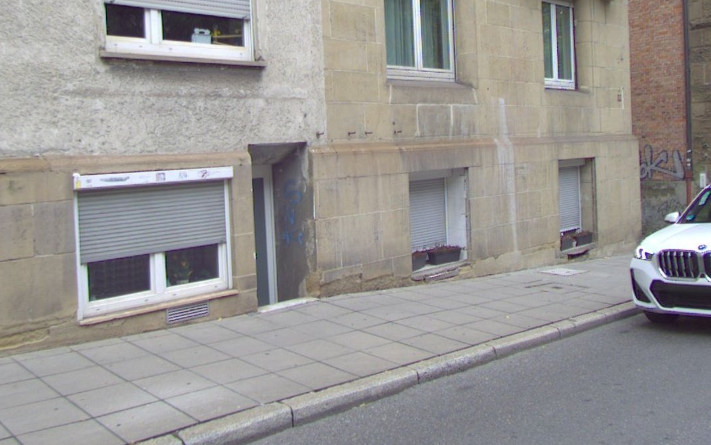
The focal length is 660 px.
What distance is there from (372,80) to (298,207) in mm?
1943

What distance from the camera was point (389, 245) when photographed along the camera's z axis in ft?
29.3

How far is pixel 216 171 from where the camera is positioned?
22.5 ft

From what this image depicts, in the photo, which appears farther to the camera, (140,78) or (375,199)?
(375,199)

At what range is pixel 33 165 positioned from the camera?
5.53 metres

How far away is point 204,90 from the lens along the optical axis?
22.3ft

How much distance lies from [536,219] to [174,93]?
707 cm

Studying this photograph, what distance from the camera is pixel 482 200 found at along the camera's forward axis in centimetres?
1042

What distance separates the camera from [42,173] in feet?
18.3

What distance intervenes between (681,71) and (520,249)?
10.3 meters

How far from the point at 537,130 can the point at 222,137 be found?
658 centimetres

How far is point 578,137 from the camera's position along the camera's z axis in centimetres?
1261

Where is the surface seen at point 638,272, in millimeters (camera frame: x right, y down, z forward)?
(3161, 524, 7918)

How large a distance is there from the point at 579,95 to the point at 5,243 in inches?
409

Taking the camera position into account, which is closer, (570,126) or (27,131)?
(27,131)

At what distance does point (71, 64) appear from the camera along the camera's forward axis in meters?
5.79

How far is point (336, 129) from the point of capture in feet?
27.1

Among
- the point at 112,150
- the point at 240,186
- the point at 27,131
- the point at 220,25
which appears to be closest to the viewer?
the point at 27,131

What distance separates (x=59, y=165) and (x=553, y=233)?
8.73 metres

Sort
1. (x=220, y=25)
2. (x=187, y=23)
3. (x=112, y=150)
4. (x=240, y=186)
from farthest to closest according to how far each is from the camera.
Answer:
1. (x=187, y=23)
2. (x=220, y=25)
3. (x=240, y=186)
4. (x=112, y=150)

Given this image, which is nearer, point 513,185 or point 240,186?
point 240,186

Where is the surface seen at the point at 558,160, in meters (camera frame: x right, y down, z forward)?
(3.51, -1.06, 11.98)

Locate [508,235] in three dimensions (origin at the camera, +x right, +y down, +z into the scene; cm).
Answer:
(243, 19, 1096)
